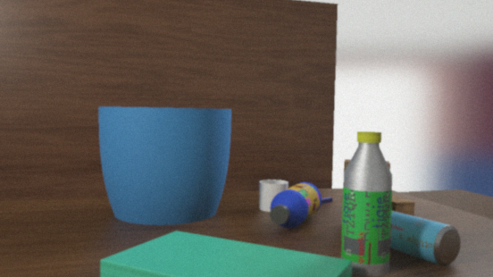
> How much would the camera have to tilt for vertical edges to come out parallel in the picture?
3 deg
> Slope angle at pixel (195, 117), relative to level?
90 deg
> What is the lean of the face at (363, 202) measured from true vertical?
0 deg
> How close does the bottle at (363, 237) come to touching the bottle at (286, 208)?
135 millimetres
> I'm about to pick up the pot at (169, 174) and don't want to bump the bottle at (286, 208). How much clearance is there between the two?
105 millimetres
